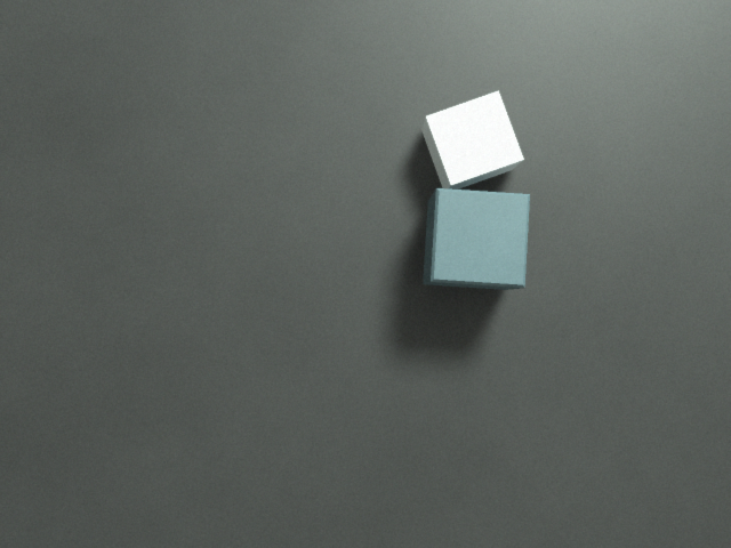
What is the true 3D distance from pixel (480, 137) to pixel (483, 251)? 0.05 m.
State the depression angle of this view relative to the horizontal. 87°.
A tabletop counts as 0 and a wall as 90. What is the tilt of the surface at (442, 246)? 0°.
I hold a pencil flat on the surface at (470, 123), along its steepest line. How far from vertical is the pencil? 90°.
